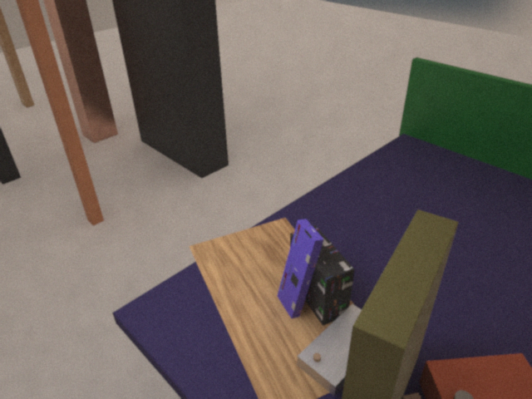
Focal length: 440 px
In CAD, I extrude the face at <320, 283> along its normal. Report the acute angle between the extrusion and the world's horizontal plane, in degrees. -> ~0°
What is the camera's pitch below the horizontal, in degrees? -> ~36°
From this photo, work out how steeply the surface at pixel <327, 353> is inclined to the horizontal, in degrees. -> ~0°
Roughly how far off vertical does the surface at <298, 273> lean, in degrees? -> ~13°
